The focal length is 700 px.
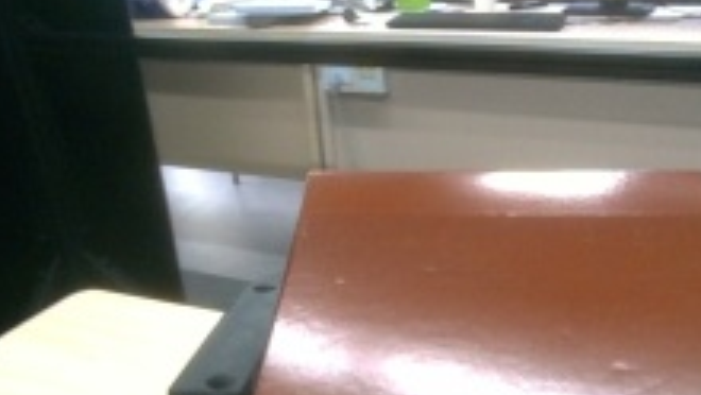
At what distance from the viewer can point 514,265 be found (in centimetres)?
8.1

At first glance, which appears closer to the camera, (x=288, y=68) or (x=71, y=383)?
(x=71, y=383)

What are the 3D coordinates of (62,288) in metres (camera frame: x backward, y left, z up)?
(-1.685, 0.664, -0.216)

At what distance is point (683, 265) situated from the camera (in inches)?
3.12

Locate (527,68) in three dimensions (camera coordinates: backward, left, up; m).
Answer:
(-1.106, -0.284, 0.205)

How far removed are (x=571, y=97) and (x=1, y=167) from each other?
1252 millimetres

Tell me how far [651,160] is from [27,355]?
1322 millimetres

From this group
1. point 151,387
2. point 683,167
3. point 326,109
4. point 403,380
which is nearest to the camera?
point 403,380

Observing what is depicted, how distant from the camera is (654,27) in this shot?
156.0 centimetres

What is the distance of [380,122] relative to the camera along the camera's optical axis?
1.785 m

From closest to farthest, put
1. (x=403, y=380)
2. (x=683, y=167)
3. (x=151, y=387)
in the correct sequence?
(x=403, y=380), (x=151, y=387), (x=683, y=167)

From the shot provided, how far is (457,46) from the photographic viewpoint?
119.0cm

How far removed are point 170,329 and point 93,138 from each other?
38.05 inches

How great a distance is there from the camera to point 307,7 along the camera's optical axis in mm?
1887

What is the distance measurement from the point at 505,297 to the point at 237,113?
1.924 m

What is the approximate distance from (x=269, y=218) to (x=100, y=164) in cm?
102.7

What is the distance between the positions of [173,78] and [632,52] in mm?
1336

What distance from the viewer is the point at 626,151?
1545 mm

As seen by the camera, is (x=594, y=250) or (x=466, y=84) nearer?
(x=594, y=250)

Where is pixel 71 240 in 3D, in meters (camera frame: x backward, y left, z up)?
(-1.643, 0.622, -0.102)

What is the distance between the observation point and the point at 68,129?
1580mm

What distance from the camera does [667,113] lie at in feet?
4.841

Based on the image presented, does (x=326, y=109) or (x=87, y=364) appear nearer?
(x=87, y=364)
